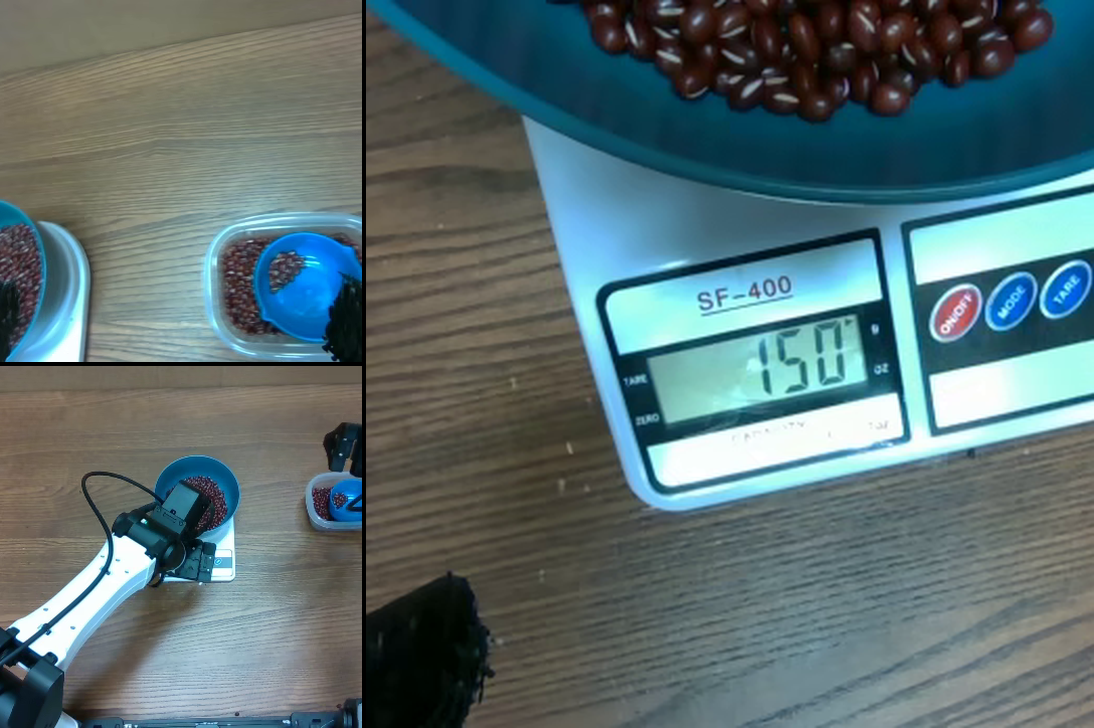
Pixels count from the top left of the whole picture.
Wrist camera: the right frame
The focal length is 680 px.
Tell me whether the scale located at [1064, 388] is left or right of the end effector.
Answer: With the gripper as reference, the scale located at [1064, 388] sits to the right.
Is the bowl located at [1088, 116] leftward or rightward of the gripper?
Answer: To center on the bowl located at [1088, 116], the arm must translate right.
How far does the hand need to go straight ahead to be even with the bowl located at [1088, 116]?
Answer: The approach depth from the fingertips to the bowl located at [1088, 116] is about 3.4 cm.
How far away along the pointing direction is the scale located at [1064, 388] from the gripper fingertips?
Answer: The approach-axis offset between the TCP and the scale located at [1064, 388] is 9.1 cm.
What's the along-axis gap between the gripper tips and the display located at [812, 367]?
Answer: Along the tool axis, the display located at [812, 367] sits beyond the tool tip by 8.5 cm.
